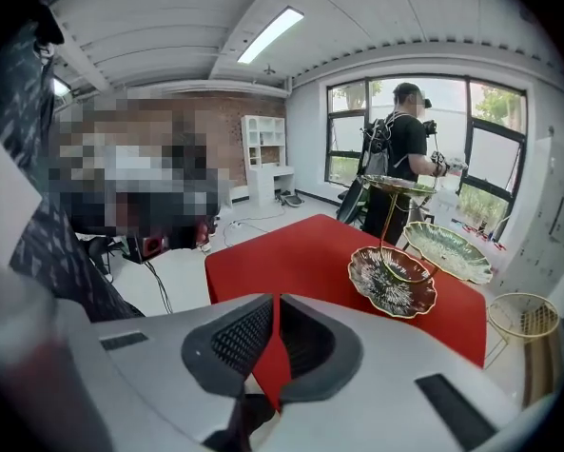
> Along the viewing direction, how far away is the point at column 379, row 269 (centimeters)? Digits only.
36.5
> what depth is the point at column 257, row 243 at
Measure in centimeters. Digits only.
55.4
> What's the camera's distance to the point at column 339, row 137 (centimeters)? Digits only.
279.4
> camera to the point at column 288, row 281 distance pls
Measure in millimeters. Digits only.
390
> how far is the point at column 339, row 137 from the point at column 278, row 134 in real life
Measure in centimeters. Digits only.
146.3
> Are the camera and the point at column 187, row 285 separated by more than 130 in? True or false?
False
